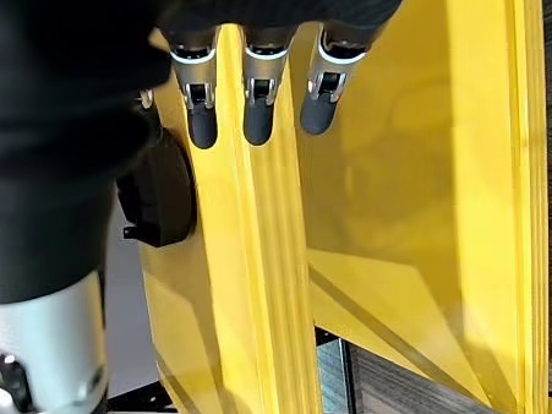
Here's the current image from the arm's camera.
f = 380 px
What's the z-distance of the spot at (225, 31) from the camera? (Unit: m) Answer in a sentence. In camera coordinates, the spot at (225, 31) has a depth of 0.223 m.
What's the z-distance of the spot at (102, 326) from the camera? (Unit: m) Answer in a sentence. In camera coordinates, the spot at (102, 326) has a depth of 0.073 m.
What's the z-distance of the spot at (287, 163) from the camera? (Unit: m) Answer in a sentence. In camera coordinates, the spot at (287, 163) has a depth of 0.239 m.
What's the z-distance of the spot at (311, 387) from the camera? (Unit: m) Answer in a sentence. In camera coordinates, the spot at (311, 387) has a depth of 0.265 m.
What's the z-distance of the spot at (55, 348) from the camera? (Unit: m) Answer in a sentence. In camera coordinates, the spot at (55, 348) has a depth of 0.064 m.
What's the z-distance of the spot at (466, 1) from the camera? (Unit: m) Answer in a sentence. In camera coordinates, the spot at (466, 1) has a depth of 0.451 m.
